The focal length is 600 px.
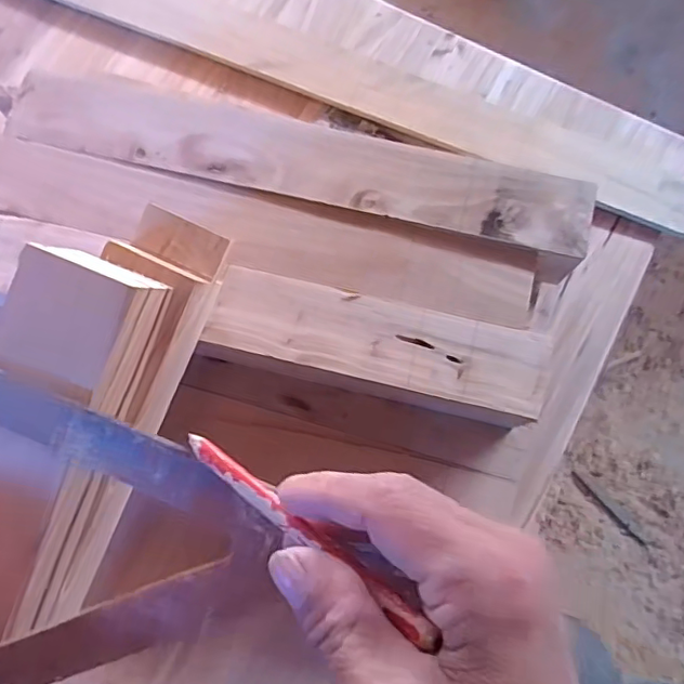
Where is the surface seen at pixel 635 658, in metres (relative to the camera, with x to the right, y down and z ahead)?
(0.464, 0.500, 0.959)

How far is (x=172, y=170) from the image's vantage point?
0.433m

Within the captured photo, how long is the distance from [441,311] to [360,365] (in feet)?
0.219

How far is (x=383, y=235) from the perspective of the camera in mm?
421

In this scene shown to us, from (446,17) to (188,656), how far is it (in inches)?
46.28

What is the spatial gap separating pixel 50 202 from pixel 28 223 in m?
0.022

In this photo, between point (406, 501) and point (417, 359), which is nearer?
point (406, 501)

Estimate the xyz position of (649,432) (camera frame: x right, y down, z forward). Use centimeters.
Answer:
(52.9, 15.5, 104.3)

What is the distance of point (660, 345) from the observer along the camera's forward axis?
1083 millimetres

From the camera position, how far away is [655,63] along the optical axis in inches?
48.04

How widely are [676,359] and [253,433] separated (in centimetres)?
89.5

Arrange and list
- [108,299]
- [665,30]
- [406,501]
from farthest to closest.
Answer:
[665,30] → [108,299] → [406,501]

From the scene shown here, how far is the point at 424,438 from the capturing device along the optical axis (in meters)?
0.451

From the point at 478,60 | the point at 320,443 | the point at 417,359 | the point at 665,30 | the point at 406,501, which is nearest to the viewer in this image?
the point at 406,501

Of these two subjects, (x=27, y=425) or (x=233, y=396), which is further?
(x=233, y=396)

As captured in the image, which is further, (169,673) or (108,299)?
(169,673)

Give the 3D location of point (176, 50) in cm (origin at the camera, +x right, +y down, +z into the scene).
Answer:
(-16.4, -29.0, 59.5)

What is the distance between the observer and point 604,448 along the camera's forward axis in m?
1.038

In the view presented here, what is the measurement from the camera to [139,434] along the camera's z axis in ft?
0.943

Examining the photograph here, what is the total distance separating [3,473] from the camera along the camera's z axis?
0.973 feet

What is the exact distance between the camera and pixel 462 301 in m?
0.414

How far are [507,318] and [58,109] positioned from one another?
36.3cm

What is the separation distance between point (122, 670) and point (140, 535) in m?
0.103
